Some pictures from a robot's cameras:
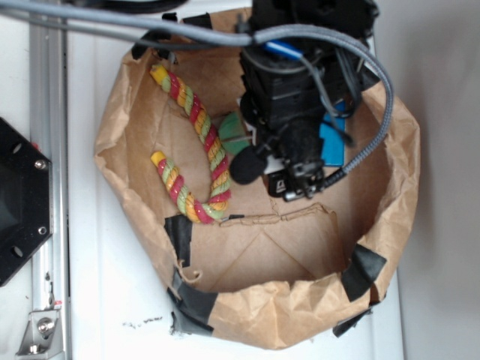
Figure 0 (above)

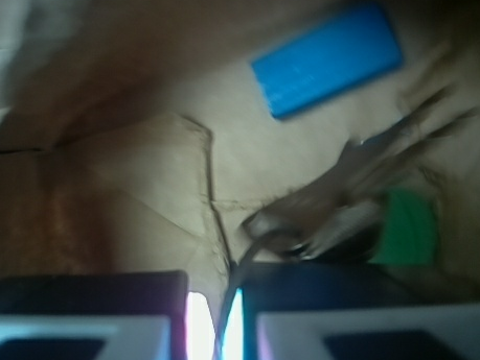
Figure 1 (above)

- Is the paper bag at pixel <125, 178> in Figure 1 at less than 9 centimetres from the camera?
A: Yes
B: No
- B
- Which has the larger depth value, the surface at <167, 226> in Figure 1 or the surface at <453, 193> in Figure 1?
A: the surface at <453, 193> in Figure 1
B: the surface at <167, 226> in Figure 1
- B
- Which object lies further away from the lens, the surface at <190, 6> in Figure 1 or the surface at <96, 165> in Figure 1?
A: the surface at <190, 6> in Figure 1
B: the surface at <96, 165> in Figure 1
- B
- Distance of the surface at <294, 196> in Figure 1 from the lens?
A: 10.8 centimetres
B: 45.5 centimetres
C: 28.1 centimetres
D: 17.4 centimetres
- D
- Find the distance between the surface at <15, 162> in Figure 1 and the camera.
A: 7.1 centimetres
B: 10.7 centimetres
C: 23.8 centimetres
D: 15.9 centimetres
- D
